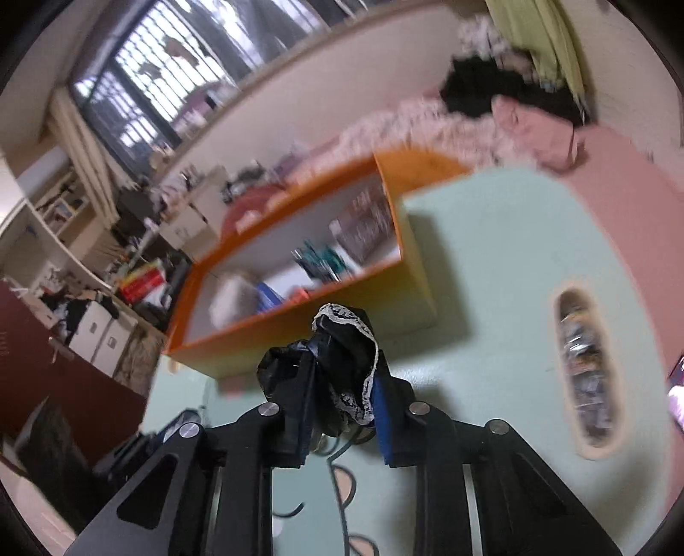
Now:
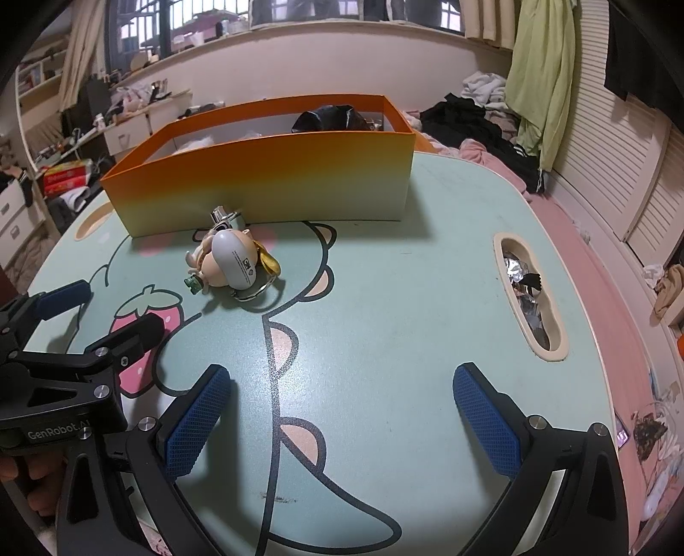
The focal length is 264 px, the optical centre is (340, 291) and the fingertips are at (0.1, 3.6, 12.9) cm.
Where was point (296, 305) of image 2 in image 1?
[351, 448]
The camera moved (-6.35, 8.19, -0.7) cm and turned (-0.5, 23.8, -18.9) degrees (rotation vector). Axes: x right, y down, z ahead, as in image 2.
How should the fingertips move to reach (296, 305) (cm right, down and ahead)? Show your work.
Same point in image 1: (351, 448)
Lens distortion: too large to triangulate
Depth by eye ≈ 14.4 cm
Right of the camera = (x - centre x) * depth / focal length = (296 - 340) * 14.4 / 264 = -2.4 cm
Down from the camera = (y - centre y) * depth / focal length = (305 - 291) * 14.4 / 264 = 0.8 cm
Offset = (right, down, depth) - fingertips = (-2.4, 0.8, 14.4) - (0.1, 3.6, 12.9) = (-2.5, -2.8, 1.5) cm
Would the fingertips close on that exact spot? no
